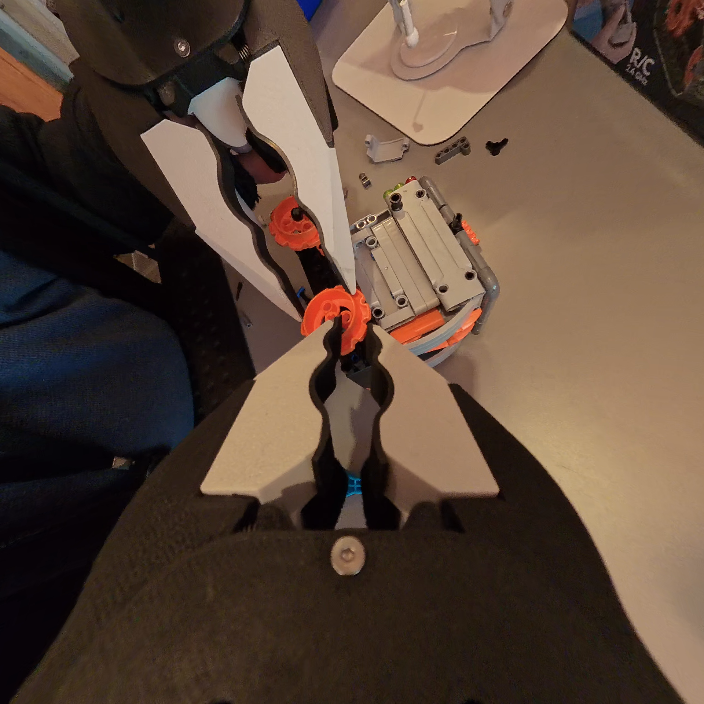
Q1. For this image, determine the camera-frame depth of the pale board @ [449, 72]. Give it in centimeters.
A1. The pale board @ [449, 72] lies at roughly 31.3 centimeters from the camera.

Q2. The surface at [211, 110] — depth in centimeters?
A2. The surface at [211, 110] appears at a camera distance of 13.8 centimeters.

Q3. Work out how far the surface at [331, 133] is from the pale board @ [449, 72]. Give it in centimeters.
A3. The actual distance between the surface at [331, 133] and the pale board @ [449, 72] is close to 29.6 centimeters.

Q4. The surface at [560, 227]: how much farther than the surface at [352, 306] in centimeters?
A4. The range offset of the surface at [560, 227] beyond the surface at [352, 306] is 8.8 centimeters.

